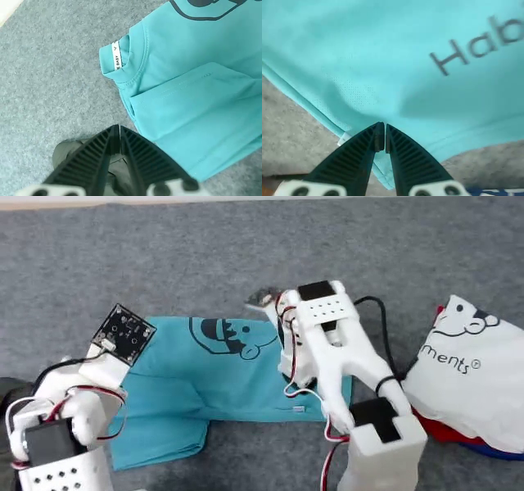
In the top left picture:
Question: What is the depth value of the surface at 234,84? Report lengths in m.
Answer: ~0.202m

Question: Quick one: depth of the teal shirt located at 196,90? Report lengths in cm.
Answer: ~21.9cm

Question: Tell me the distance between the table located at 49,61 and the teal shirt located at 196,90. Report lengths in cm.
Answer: ~25.8cm

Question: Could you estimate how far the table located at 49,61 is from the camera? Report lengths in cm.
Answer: ~33.4cm

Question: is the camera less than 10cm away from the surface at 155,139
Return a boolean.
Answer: false

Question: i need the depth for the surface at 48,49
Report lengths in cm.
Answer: ~33.8cm

